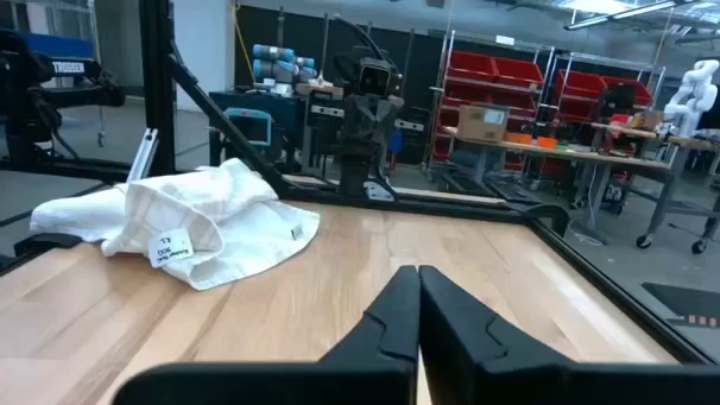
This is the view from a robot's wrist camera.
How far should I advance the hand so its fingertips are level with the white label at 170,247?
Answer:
~30.0 cm
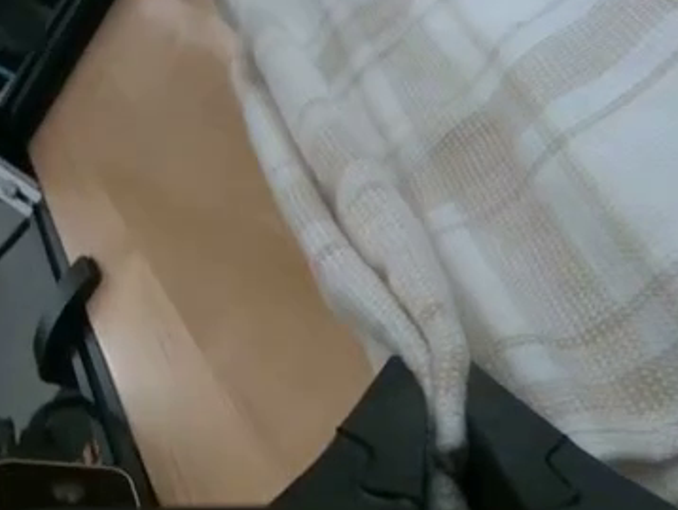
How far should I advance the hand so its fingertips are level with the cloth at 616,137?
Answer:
~3.4 cm
